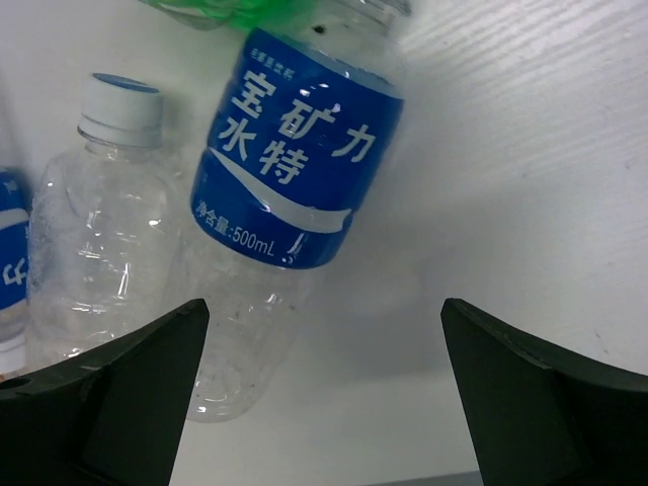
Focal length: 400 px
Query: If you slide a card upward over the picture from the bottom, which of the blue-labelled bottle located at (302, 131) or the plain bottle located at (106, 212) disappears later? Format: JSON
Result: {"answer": "the blue-labelled bottle"}
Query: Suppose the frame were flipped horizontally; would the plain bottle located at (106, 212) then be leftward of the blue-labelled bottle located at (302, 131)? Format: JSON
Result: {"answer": "no"}
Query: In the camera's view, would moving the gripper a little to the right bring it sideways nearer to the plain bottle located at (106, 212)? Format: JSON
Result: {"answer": "no"}
